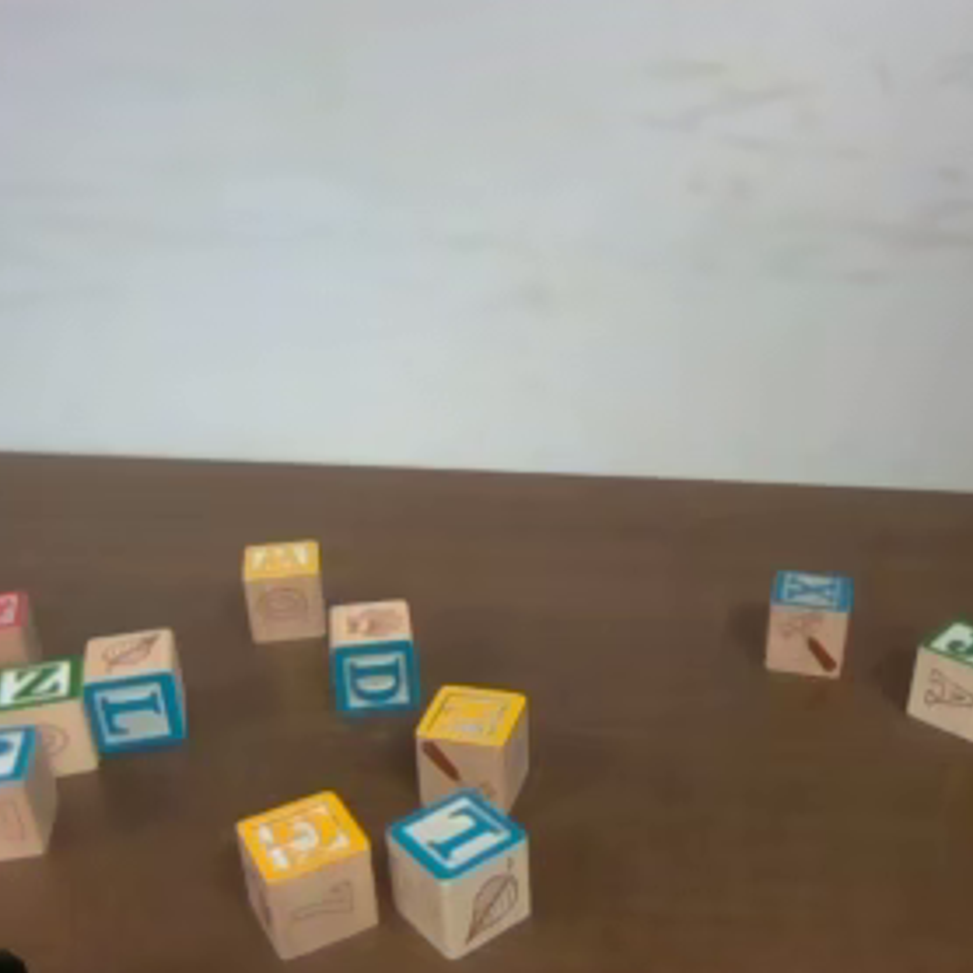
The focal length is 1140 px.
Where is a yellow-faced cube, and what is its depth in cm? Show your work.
Location: (302, 845)
Edges: (286, 805), (331, 941)
Span in the image = √((331 - 286)² + (941 - 805)²) = 143 px
Physical span ≈ 4.1 cm
Depth = focal length · physical span / span in the image = 1140 · 4.1 / 143 = 32.7 cm
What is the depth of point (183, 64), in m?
0.550
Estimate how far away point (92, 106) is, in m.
0.563
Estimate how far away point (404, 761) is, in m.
0.410
